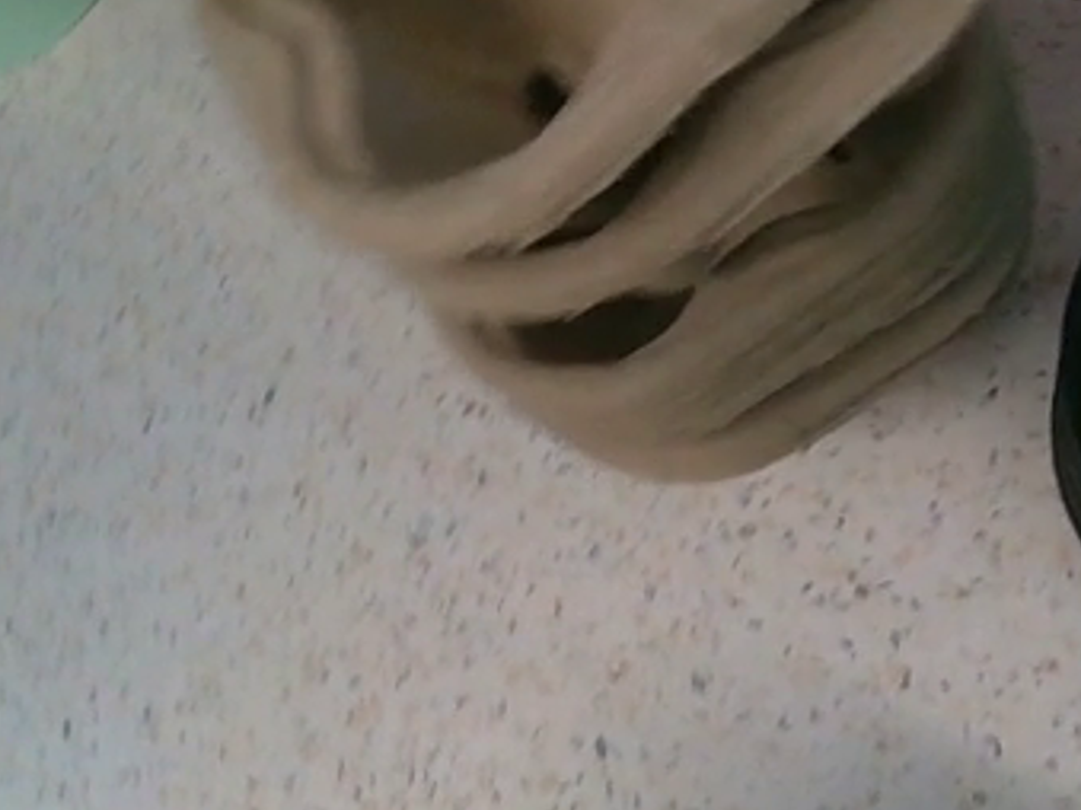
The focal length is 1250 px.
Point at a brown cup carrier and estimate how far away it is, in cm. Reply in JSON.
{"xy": [629, 52], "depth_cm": 12.8}
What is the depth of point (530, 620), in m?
0.293
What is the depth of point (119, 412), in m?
0.355
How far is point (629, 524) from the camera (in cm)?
28.9
